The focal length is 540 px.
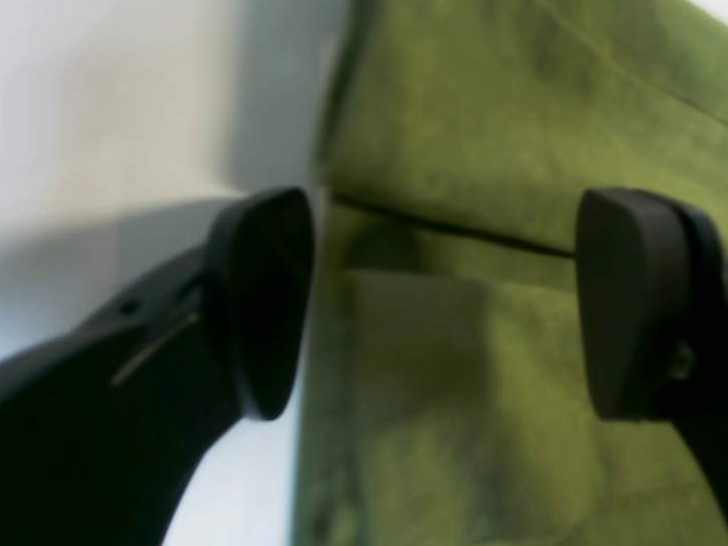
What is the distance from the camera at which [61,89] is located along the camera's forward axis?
11.6cm

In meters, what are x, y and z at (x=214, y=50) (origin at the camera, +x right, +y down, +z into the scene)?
(-0.032, -0.049, 0.124)

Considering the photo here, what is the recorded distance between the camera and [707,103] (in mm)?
145

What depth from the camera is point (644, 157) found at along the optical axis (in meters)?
0.140

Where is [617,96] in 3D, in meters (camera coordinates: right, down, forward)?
(0.069, -0.048, 0.137)

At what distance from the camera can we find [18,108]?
114mm

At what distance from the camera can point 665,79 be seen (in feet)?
0.460

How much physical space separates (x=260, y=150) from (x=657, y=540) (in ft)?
0.448

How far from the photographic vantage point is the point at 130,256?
11.8 centimetres

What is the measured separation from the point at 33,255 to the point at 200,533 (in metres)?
0.064

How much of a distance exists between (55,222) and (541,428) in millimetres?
110

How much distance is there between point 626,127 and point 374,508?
0.115 metres

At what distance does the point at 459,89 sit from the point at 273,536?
108mm

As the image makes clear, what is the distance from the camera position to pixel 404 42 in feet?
0.397

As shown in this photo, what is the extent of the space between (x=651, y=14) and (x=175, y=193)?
0.430 ft

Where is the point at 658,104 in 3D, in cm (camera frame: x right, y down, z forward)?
(8.3, -4.8, 14.0)

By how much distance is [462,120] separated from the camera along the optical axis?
0.122 meters

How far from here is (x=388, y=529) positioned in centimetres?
11.3
